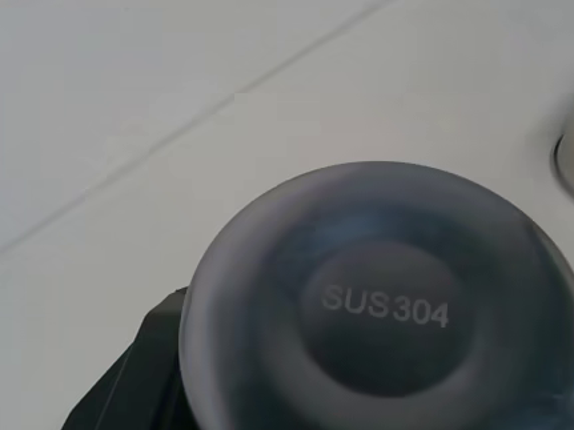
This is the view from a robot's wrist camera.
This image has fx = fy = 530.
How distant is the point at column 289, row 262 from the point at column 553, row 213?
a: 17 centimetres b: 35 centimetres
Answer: a
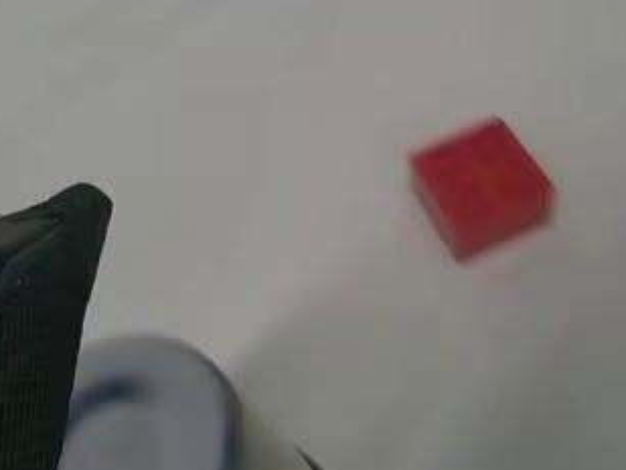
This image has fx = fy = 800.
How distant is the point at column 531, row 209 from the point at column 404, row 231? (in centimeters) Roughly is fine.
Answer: 4 centimetres.
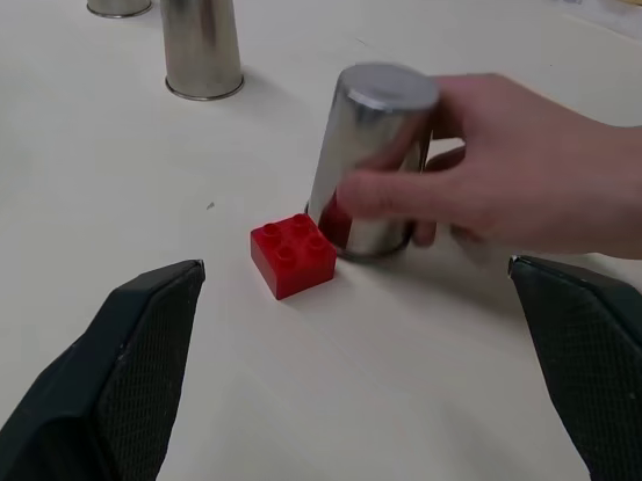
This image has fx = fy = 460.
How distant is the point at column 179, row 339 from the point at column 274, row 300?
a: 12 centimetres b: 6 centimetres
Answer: a
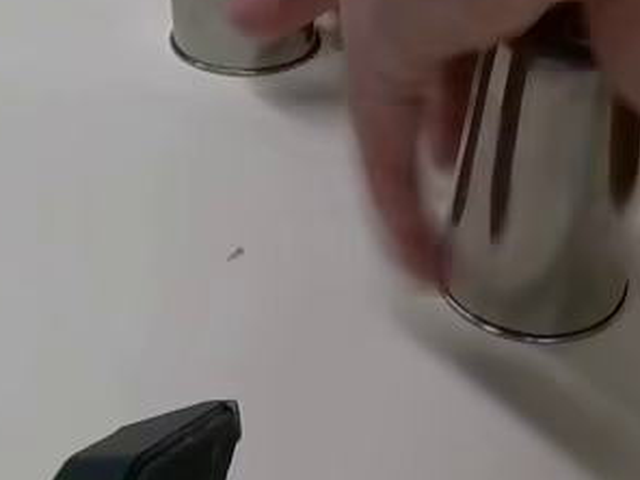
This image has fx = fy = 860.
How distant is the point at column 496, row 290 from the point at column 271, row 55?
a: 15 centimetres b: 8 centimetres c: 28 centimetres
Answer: a
